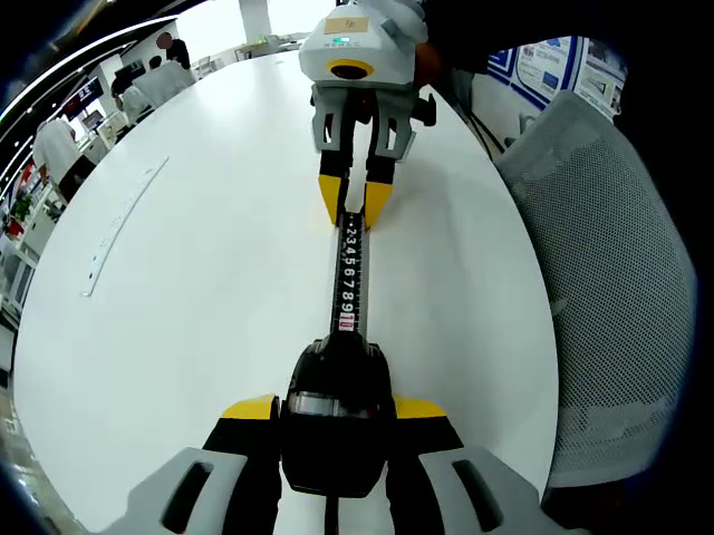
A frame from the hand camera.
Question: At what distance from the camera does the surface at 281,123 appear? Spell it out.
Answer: thirty-three centimetres

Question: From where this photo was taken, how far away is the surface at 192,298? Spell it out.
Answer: nineteen centimetres

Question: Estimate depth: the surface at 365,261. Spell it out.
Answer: twenty centimetres

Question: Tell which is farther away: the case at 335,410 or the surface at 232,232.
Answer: the surface at 232,232

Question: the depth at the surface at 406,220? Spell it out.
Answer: twenty-two centimetres

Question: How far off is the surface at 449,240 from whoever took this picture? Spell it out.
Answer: twenty-one centimetres

